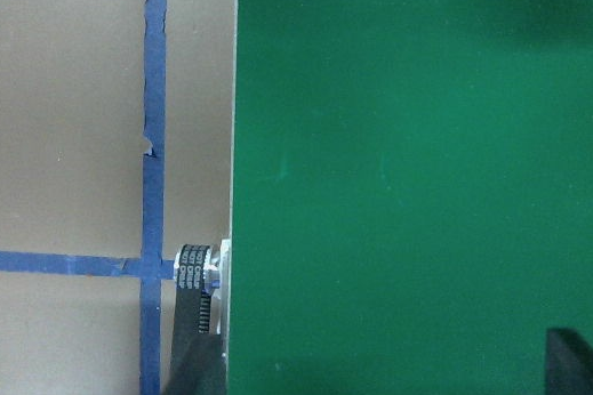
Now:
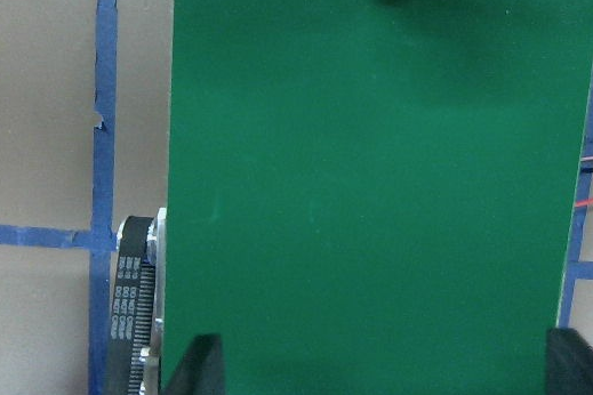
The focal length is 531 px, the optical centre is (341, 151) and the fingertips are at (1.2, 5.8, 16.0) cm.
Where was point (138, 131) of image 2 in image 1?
[188, 157]
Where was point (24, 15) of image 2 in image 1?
[72, 42]
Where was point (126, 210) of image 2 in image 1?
[176, 237]
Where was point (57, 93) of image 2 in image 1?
[106, 120]
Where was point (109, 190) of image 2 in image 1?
[159, 216]
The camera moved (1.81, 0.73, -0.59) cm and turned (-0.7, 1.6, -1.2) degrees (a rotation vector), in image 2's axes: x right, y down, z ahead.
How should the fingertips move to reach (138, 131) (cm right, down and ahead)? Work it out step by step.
In image 1: (188, 157)
Lens distortion: small
Without the rotation = (188, 157) rotated by (0.7, -1.6, 1.2) degrees = (172, 147)
Shift in x = 172 - 138 = 34 px
Pixels from centre = 172 - 341 = -169 px
Depth = (focal length * move right - pixels from centre * move ahead) / shift = (531 * 1.81 - (-169) * (-0.59)) / 34 = (961.11 - 99.71) / 34 = 861.4 / 34 = 25.3 cm
Right of the camera = (x - centre x) * depth / focal length = (138 - 341) * 25.3 / 531 = -9.7 cm
Down from the camera = (y - centre y) * depth / focal length = (131 - 151) * 25.3 / 531 = -1.0 cm
From the fingertips = (right, down, depth) - fingertips = (-9.7, -1.0, 25.3) - (1.2, 5.8, 16.0) = (-10.9, -6.8, 9.3) cm
Would closing now pinch that exact spot? no
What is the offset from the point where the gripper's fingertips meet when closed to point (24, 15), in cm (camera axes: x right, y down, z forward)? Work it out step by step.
In image 1: (72, 42)
Lens distortion: small
Without the rotation = (72, 42) rotated by (0.7, -1.6, 1.2) degrees = (55, 28)
Shift in x = 55 - 24 = 31 px
Pixels from centre = 55 - 341 = -286 px
Depth = (focal length * move right - pixels from centre * move ahead) / shift = (531 * 1.81 - (-286) * (-0.59)) / 31 = (961.11 - 168.74) / 31 = 792.37 / 31 = 25.6 cm
Right of the camera = (x - centre x) * depth / focal length = (24 - 341) * 25.6 / 531 = -15.3 cm
Down from the camera = (y - centre y) * depth / focal length = (15 - 151) * 25.6 / 531 = -6.6 cm
From the fingertips = (right, down, depth) - fingertips = (-15.3, -6.6, 25.6) - (1.2, 5.8, 16.0) = (-16.5, -12.4, 9.6) cm
Would closing now pinch that exact spot? no
